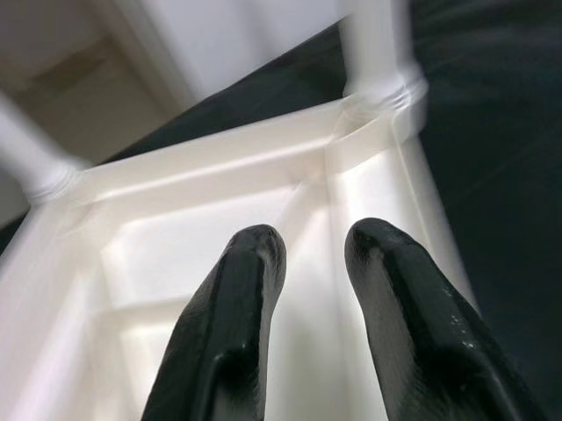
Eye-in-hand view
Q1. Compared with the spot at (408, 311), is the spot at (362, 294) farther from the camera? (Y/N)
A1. Y

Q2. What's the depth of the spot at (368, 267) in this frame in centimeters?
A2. Approximately 8.3 cm

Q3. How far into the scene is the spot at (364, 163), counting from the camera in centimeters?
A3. Approximately 22.6 cm

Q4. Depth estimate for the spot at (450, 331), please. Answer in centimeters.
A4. Approximately 5.8 cm

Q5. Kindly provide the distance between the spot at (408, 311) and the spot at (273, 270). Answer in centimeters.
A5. Approximately 3.0 cm

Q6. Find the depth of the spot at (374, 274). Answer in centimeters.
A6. Approximately 7.8 cm

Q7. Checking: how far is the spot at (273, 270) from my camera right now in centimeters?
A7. Approximately 8.0 cm

